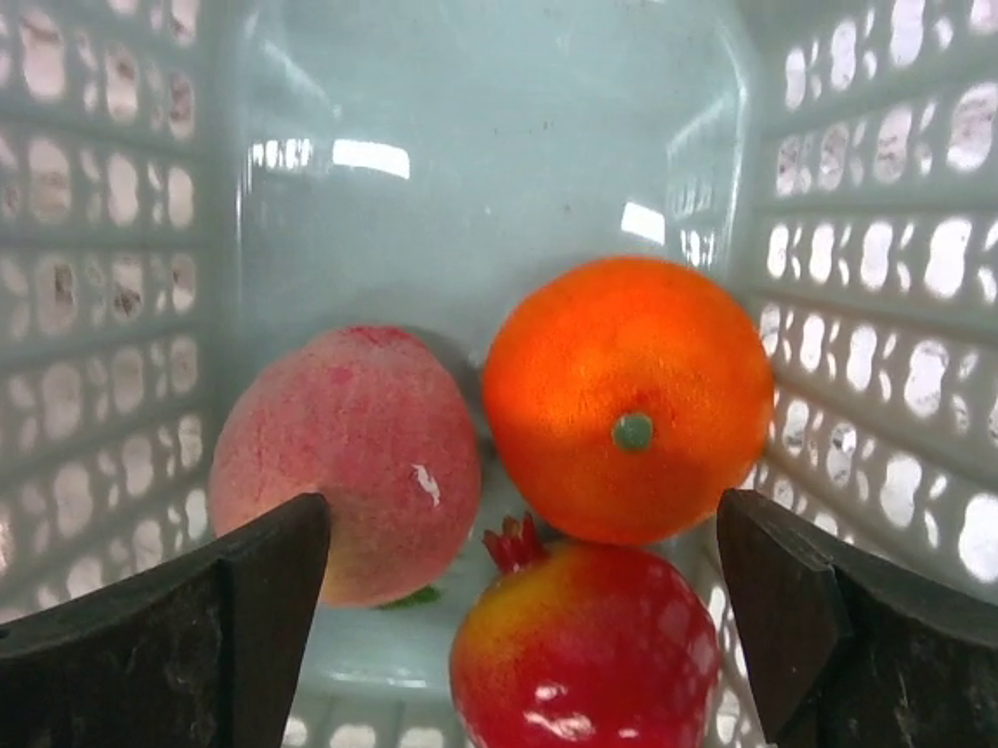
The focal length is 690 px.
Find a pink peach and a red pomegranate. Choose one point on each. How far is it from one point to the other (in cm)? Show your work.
Pink peach: pixel (342, 459), depth ≈ 15.4 cm
Red pomegranate: pixel (582, 677), depth ≈ 16.4 cm
Offset across the image ≈ 7.6 cm
Depth offset = 16.4 − 15.4 = 1.0 cm
Straight-line distance = √(offset across the image² + depth offset²) = √(7.6² + 1.0²) = 7.7 cm
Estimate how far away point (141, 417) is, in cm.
17.1
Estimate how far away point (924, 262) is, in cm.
13.0
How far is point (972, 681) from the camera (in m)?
0.062
